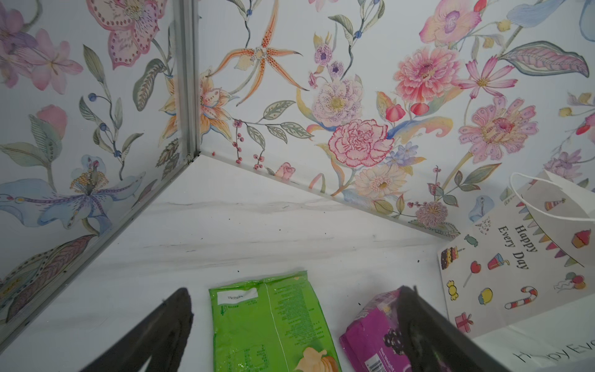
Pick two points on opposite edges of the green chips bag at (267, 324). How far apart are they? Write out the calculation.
True size ≈ 17.1 cm
Edges: (213, 328), (325, 321)
Size in pixels = √((325 - 213)² + (328 - 321)²) = 112 px
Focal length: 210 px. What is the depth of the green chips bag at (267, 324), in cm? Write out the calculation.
Distance from the camera = focal length × true size / size in pixels = 210 × 17.1 / 112 = 32.1 cm
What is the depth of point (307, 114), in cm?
51.9
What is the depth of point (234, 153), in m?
0.610
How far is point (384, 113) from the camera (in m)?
0.492
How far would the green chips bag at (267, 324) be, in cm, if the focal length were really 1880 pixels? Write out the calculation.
Distance from the camera = focal length × true size / size in pixels = 1880 × 17.1 / 112 = 287.0 cm
